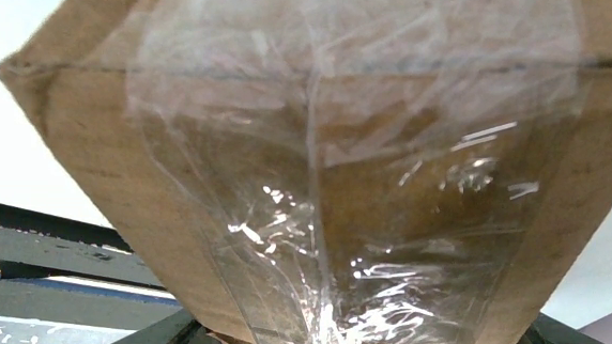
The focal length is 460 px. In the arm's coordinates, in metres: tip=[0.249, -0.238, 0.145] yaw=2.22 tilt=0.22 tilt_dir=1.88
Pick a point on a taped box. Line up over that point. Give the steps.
Taped box: pixel (353, 141)
Spot straight below the gripper: (360, 283)
Gap right in the image ≈ -0.006 m
Gap up in the image ≈ 0.093 m
Image right, in the arm's axes = (cos(yaw), sin(yaw)) = (cos(2.22), sin(2.22)) = (-0.605, 0.797)
Image up, in the arm's axes = (-sin(yaw), cos(yaw)) = (-0.797, -0.605)
Move = gap right * image right + gap up * image up = -0.006 * (-0.605, 0.797) + 0.093 * (-0.797, -0.605) = (-0.070, -0.061) m
New position = tip + move = (0.249, -0.238) + (-0.070, -0.061) = (0.179, -0.299) m
Distance to move = sqrt((-0.070)^2 + (-0.061)^2) = 0.093 m
Lined up before moving (within 0.02 m)? 0.093 >= 0.02, so no
